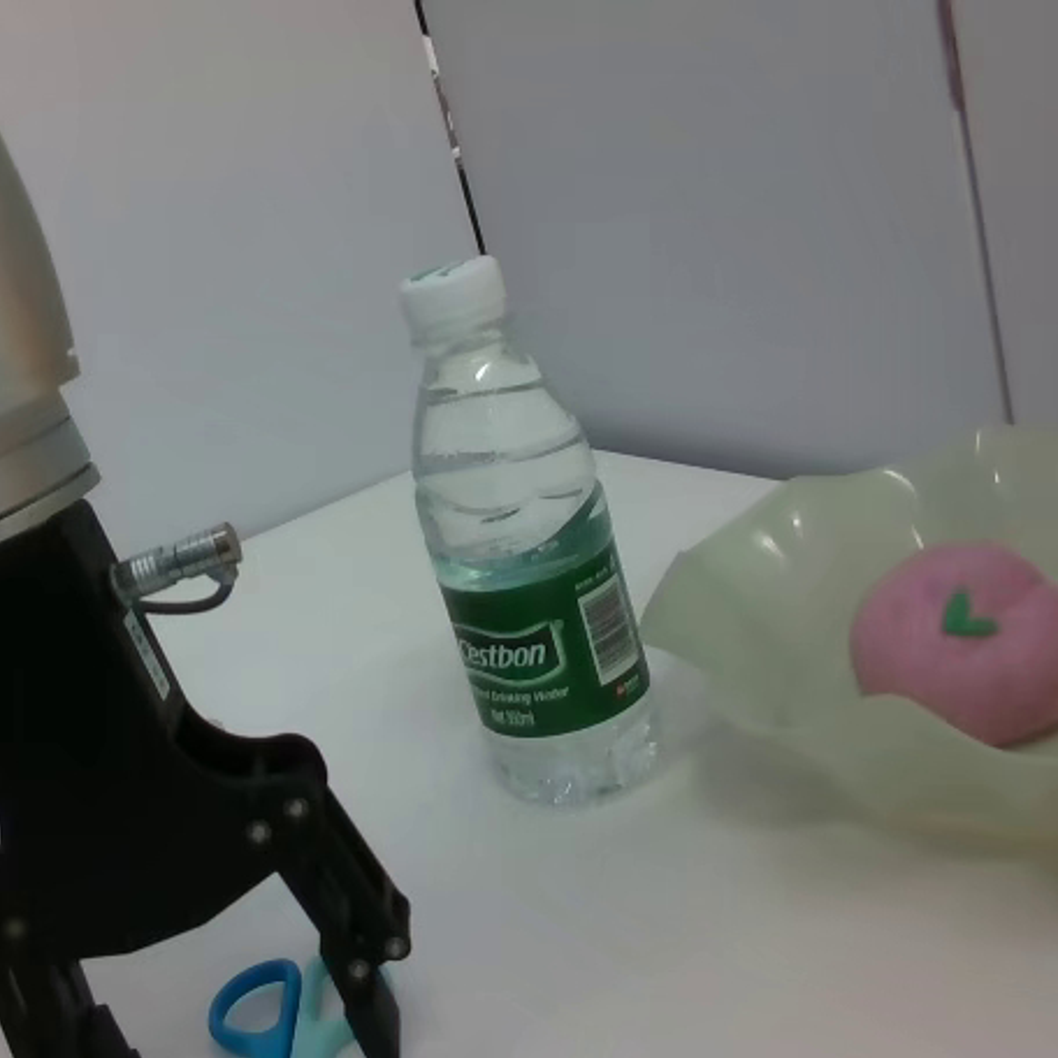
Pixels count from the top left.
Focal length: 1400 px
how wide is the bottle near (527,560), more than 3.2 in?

no

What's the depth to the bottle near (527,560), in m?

0.432 m

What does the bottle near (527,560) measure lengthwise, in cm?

17.7 cm

